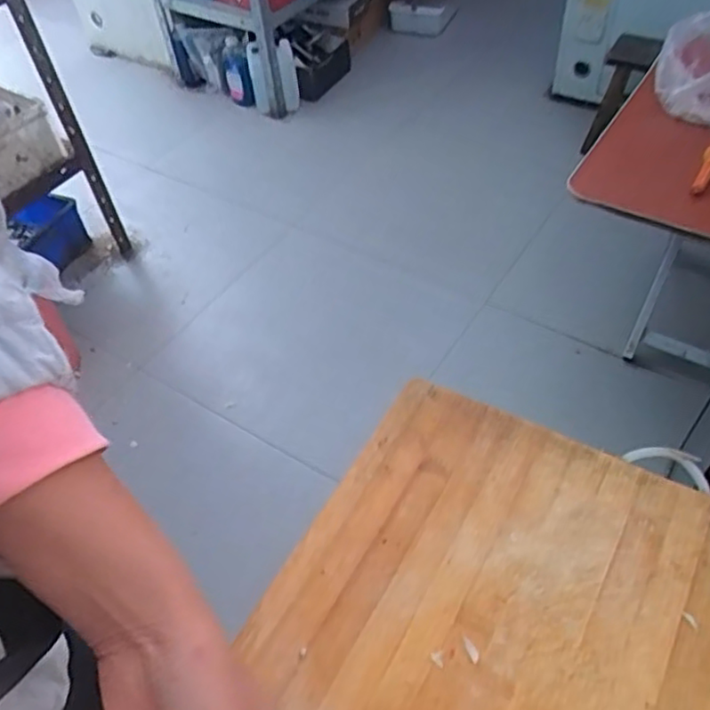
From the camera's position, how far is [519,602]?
367mm

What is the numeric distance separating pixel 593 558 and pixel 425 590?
0.101m

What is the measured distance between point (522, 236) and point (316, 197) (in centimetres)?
59.1

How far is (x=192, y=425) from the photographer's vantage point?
4.636 feet

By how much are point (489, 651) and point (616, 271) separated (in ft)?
4.151

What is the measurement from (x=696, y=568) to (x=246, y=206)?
62.58 inches

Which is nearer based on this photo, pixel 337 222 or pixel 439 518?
pixel 439 518

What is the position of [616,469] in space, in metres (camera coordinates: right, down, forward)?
(0.170, 0.075, 0.413)

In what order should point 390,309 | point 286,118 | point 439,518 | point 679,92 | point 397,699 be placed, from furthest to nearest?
point 286,118 → point 390,309 → point 679,92 → point 439,518 → point 397,699

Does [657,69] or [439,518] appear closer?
[439,518]

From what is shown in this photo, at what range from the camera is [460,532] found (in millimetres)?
397

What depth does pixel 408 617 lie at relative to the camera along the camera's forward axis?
366mm

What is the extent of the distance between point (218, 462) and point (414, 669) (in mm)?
1089

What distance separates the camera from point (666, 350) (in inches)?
55.04

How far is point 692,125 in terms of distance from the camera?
4.054ft

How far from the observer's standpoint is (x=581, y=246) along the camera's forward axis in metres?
1.488

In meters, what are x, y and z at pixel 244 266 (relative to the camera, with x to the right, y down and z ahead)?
(-0.287, -0.229, 1.677)

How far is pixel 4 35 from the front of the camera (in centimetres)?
132.0

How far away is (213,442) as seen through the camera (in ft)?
4.561

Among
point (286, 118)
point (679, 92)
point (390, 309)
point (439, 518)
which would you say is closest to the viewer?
point (439, 518)

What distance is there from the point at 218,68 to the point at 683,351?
164.9 centimetres

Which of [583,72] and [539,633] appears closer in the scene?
[539,633]

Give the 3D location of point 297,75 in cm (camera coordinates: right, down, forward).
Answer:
(-18.6, -90.9, 210.9)
